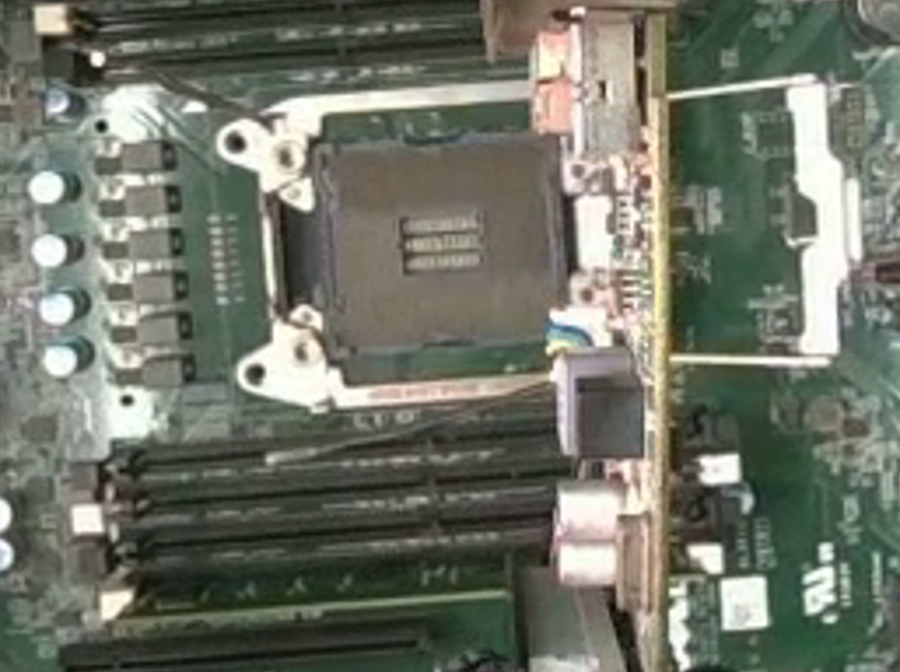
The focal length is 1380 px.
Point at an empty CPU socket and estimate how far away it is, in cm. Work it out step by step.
Pixel: (411, 250)
Endpoints: (388, 94), (411, 405)
Apparent span = sqrt((411 - 388)^2 + (405 - 94)^2) = 312 px
Physical span ≈ 7.5 cm
Depth = focal length * physical span / apparent span = 1380 * 7.5 / 312 = 33.2 cm
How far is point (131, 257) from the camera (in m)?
0.328
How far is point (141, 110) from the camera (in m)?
0.329
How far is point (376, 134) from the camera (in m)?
0.332
